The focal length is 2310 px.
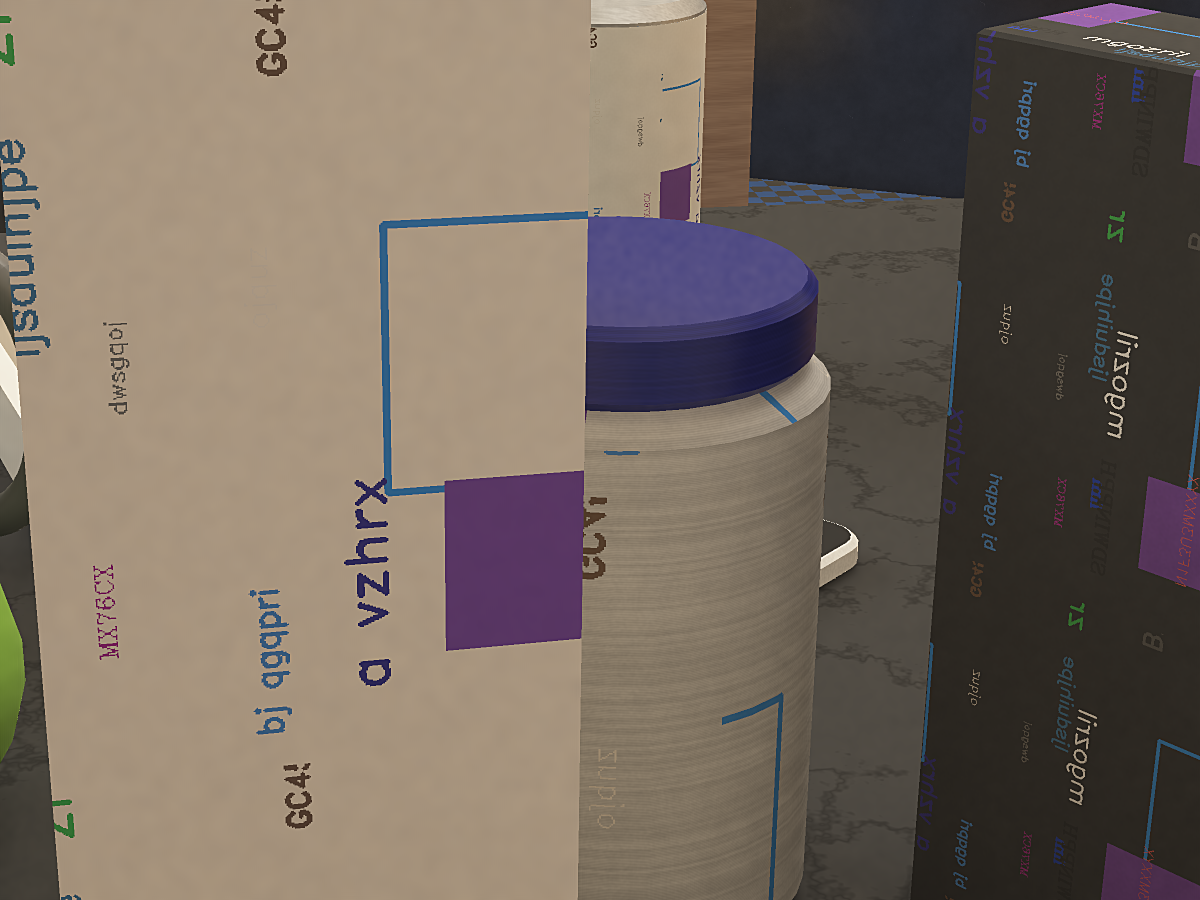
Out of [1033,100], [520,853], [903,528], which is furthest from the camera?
[903,528]

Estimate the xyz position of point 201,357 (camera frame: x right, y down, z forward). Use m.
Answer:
(-0.043, -0.010, 0.247)

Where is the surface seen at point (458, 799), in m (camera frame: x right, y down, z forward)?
(-0.017, 0.042, 0.275)

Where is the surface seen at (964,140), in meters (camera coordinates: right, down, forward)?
(0.590, -0.501, 3.731)

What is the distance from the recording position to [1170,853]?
0.40 m

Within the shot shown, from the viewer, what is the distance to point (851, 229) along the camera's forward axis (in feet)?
2.93

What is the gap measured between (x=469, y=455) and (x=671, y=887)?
0.18m

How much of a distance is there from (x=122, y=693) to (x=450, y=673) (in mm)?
37

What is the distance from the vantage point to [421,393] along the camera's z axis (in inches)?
10.03

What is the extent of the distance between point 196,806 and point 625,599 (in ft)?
0.45

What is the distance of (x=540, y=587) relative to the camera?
0.27m

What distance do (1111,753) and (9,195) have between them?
9.25 inches

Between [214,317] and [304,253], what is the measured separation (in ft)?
0.04

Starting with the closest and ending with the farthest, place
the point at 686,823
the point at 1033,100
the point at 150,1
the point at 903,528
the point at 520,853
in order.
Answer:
1. the point at 150,1
2. the point at 520,853
3. the point at 1033,100
4. the point at 686,823
5. the point at 903,528

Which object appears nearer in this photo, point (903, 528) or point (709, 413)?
point (709, 413)

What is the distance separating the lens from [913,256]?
862mm

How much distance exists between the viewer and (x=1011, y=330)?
393 mm

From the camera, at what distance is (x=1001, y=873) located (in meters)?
0.43

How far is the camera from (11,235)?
0.24m

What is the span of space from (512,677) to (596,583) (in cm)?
12.2

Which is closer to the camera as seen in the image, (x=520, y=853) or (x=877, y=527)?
(x=520, y=853)

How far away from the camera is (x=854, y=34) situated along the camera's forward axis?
372.9 centimetres
